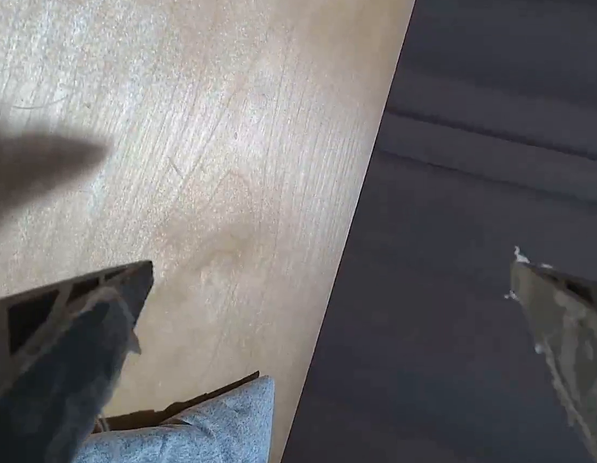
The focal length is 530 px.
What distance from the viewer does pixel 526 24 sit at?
875 mm

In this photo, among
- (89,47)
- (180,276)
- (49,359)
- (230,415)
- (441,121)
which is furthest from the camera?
(441,121)

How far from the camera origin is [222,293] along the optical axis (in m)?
0.29

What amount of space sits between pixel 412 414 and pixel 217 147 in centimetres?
80.1

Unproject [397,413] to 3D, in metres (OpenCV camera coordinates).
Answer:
(0.168, 0.319, 0.939)

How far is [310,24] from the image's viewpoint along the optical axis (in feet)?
0.95

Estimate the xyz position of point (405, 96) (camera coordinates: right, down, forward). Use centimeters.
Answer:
(20.0, -24.5, 95.8)

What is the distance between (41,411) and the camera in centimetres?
8.0

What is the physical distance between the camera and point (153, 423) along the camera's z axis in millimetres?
275

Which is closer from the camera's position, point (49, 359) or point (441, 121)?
point (49, 359)

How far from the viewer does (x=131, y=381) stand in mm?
248

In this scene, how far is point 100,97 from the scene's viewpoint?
18.1cm

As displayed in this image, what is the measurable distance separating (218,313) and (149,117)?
5.06 inches

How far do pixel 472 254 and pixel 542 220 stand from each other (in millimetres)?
132

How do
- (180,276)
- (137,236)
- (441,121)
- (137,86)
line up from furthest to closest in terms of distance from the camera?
(441,121), (180,276), (137,236), (137,86)

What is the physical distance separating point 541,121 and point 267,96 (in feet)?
2.43

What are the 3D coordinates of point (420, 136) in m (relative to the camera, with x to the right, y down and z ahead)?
(0.223, -0.166, 0.942)

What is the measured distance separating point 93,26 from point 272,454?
0.36 metres

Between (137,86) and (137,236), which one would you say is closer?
(137,86)

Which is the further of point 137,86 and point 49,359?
point 137,86

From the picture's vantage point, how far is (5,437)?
0.236 feet

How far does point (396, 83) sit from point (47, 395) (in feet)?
3.15

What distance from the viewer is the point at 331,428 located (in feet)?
3.22
